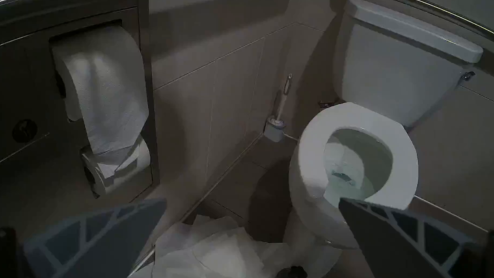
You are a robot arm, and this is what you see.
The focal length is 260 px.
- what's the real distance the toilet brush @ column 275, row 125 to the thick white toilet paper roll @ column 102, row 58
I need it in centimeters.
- about 109.5 centimeters
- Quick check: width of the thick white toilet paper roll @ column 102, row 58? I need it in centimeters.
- about 12.6 centimeters
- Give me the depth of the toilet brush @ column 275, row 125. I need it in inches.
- about 55.0 inches
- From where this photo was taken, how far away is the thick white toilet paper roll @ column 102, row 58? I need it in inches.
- about 14.2 inches
